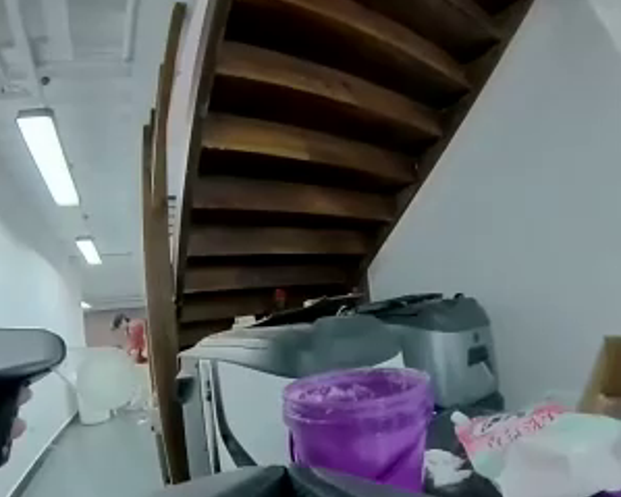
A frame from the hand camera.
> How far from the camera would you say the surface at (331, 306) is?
32.3 in
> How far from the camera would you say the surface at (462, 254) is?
60.0 in
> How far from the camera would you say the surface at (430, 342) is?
43.6 in
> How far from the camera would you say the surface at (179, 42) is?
48.2 in
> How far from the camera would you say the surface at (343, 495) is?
2.8 in
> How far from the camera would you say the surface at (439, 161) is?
65.0 in
